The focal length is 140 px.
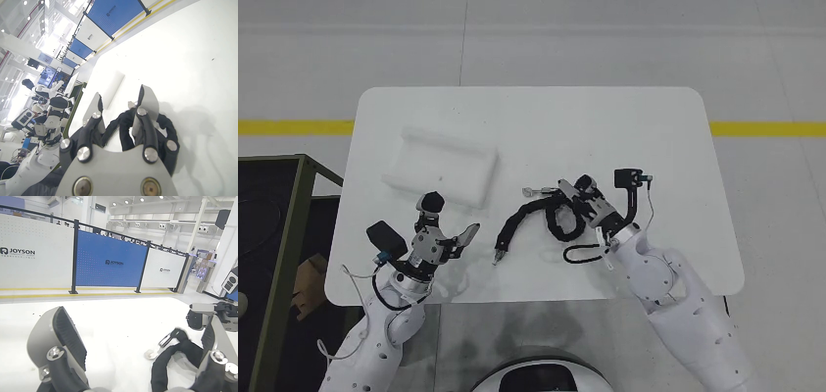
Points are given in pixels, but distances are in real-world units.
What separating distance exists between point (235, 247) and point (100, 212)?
18.587ft

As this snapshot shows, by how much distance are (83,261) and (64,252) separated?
350mm

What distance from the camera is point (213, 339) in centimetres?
8.7

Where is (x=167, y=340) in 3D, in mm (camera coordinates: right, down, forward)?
(132, 127, 357)

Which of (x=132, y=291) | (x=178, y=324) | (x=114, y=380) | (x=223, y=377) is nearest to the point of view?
(x=223, y=377)

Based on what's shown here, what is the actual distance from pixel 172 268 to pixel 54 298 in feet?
9.184

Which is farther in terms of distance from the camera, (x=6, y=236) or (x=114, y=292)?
(x=114, y=292)

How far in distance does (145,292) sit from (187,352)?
3.176 meters

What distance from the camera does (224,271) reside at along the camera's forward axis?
381.2 cm

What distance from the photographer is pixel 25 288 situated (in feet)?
7.633

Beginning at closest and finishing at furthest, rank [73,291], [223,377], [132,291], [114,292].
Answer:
[223,377] → [73,291] → [114,292] → [132,291]

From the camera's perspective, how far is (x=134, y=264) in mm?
3032

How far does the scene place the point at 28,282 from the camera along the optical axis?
231.5 cm

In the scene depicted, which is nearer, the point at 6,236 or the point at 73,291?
the point at 6,236

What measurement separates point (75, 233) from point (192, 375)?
8.265ft

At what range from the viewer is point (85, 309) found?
0.487 meters

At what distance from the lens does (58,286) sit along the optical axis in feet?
8.297

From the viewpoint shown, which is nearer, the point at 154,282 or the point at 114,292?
the point at 114,292

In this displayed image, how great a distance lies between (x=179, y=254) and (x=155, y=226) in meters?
3.398

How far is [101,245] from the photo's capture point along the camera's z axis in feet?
8.534

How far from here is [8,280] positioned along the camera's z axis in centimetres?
219.8

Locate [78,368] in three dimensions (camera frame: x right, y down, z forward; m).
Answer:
(-0.024, 0.044, 0.081)

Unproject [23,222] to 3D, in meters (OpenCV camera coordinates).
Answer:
(-1.250, -0.936, 2.017)
